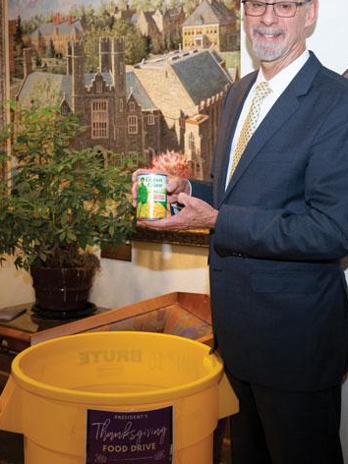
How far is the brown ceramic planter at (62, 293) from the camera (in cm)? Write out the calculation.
Edge pixels: (31, 276), (95, 276)
True size ~ 28.2 cm
Size in pixels = 95 - 31 = 64 px
Focal length ~ 670 px
Distance = focal length * true size / size in pixels = 670 * 28.2 / 64 = 295.2 cm
